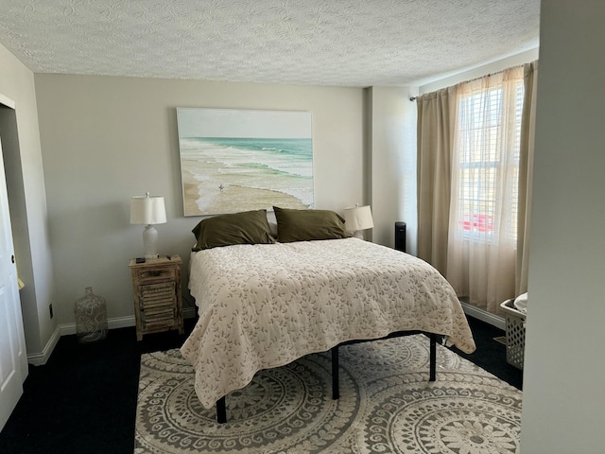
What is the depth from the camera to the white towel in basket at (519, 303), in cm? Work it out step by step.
Edges: (525, 292), (523, 314)
Actual span across the line of sight ≈ 16.2 cm
Span in pixels = √((525 - 523)² + (314 - 292)²) = 22 px
Focal length ≈ 390 px
Distance = focal length × actual span / span in pixels = 390 × 16.2 / 22 = 287.2 cm
